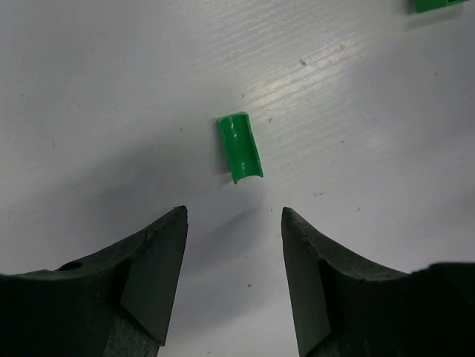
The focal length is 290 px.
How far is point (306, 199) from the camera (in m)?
0.18
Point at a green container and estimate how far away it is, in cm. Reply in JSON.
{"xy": [234, 126], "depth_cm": 15.1}
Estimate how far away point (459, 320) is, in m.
0.03
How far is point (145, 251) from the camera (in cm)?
8.9
